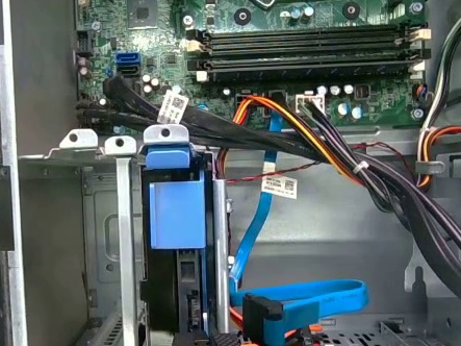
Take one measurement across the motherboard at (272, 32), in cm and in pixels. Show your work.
True size ≈ 23.8 cm
Edge pixels: (77, 32), (429, 32)
Apparent size = 429 - 77 = 352 px
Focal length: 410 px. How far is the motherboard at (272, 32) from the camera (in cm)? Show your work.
Depth = focal length × true size / apparent size = 410 × 23.8 / 352 = 27.7 cm
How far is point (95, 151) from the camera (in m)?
0.165
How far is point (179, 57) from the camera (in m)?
0.296
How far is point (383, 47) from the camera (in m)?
0.278
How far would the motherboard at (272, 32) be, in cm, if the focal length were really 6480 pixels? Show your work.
Depth = focal length × true size / apparent size = 6480 × 23.8 / 352 = 438.1 cm
